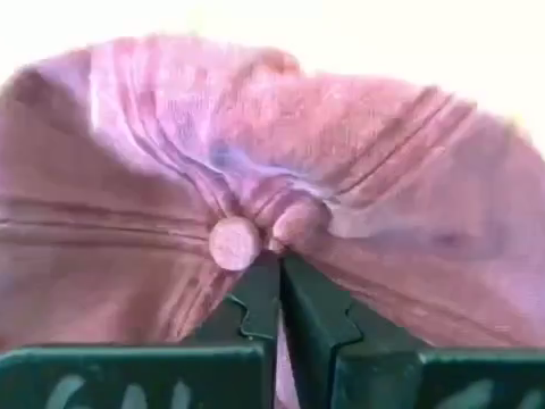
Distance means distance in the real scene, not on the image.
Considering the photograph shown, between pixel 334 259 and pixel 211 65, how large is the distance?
0.07m

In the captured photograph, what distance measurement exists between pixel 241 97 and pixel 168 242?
56 mm

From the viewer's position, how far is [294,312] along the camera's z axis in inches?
3.32

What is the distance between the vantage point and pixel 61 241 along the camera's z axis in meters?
0.12

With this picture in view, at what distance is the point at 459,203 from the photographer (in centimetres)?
12.1

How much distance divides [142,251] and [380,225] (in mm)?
83

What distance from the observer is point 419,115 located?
0.387 ft

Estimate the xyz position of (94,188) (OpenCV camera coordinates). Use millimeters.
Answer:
(-63, -6, 127)

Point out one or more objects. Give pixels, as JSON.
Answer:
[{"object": "red cap", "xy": [226, 216]}]

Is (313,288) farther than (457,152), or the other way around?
(457,152)

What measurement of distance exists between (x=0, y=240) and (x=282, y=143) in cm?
10.1

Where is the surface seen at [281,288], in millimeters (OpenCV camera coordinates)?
(2, 20, 89)

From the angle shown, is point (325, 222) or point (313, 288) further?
point (325, 222)

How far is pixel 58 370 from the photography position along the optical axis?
3.3cm

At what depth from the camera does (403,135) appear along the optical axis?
118mm

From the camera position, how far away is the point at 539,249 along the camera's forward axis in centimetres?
12.5

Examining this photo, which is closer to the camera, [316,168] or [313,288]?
[313,288]

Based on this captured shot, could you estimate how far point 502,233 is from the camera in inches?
4.85
